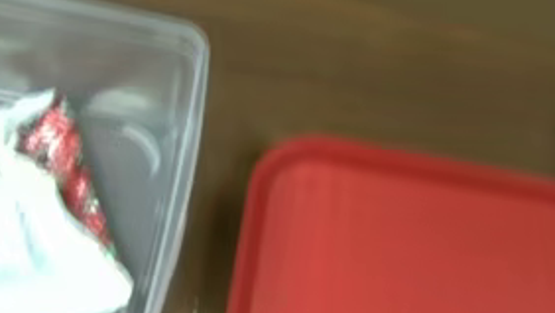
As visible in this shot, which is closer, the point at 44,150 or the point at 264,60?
the point at 44,150

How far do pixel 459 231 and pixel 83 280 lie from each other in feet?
0.811

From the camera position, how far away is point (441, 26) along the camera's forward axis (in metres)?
0.543

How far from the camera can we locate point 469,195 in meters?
0.465

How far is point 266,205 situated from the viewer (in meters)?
0.437

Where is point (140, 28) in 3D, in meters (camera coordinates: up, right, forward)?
(0.071, -0.074, 0.369)

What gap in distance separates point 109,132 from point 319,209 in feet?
0.486

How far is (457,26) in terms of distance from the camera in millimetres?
546

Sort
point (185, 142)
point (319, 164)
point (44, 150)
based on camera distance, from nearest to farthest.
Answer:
1. point (185, 142)
2. point (44, 150)
3. point (319, 164)

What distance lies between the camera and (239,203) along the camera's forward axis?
1.443 ft

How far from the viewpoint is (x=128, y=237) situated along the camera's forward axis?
1.366ft

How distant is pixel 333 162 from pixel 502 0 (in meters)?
0.215

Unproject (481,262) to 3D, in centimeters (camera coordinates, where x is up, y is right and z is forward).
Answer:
(-7.6, 14.5, 44.1)

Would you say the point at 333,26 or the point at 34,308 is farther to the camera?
the point at 333,26

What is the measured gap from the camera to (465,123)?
1.636ft

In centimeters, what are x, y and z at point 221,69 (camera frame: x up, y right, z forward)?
(6.5, -3.9, 48.7)

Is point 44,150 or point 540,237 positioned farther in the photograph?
point 540,237

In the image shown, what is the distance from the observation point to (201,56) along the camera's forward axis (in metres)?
0.364

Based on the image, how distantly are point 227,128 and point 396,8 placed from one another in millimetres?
192

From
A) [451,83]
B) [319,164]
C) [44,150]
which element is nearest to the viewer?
[44,150]

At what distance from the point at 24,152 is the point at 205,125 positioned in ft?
0.382

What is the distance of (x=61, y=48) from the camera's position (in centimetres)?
39.8

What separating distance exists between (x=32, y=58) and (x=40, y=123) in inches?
1.58
